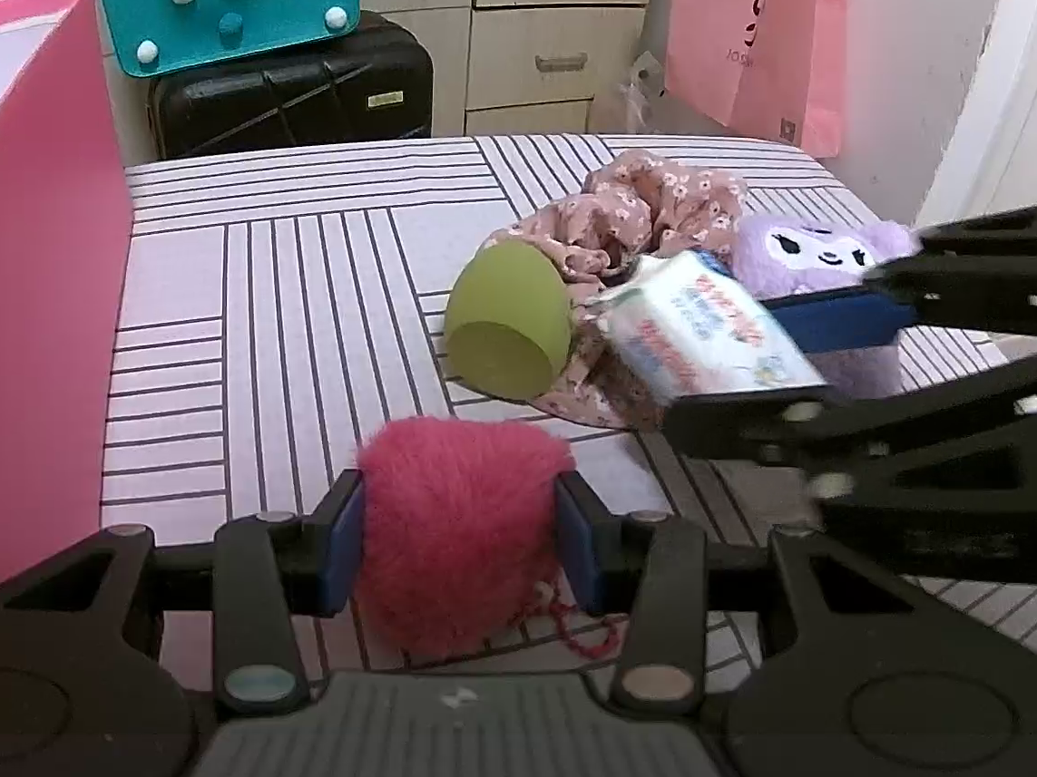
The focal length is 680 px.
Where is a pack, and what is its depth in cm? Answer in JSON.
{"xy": [707, 333], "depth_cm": 16.6}
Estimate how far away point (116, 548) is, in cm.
8.5
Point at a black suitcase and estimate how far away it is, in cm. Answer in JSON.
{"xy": [294, 88], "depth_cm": 72.2}
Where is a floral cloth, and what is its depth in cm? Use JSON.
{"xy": [648, 215], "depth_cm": 23.1}
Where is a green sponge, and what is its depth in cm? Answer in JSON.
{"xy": [507, 333], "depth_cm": 19.2}
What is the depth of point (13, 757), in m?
0.039
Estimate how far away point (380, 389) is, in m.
0.210
